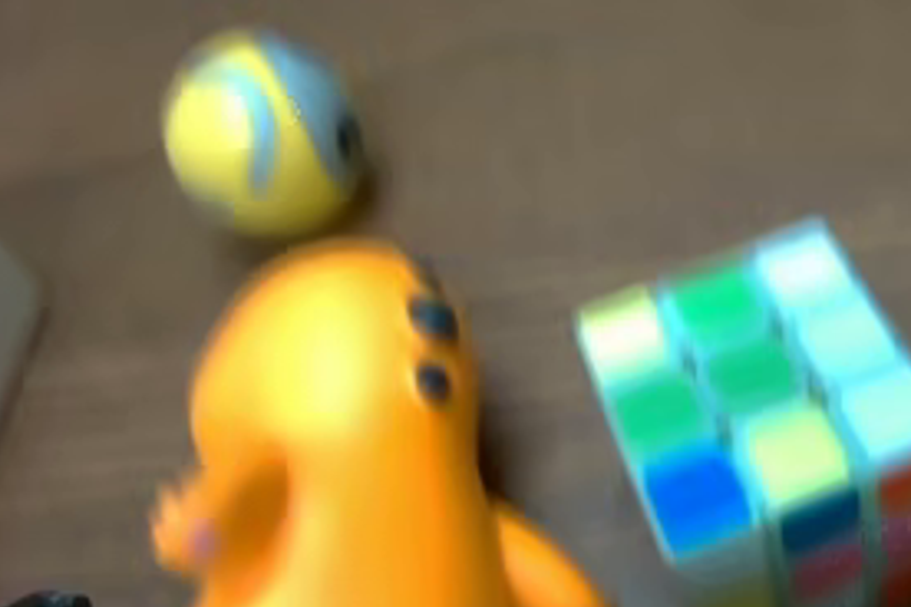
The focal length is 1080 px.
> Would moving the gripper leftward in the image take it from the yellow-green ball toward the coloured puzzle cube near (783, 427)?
no
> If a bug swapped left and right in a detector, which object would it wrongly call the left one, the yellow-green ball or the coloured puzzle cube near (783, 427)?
the coloured puzzle cube
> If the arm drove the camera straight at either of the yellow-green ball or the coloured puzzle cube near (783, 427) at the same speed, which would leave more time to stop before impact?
the yellow-green ball
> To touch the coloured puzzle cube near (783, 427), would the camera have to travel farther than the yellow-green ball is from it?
no
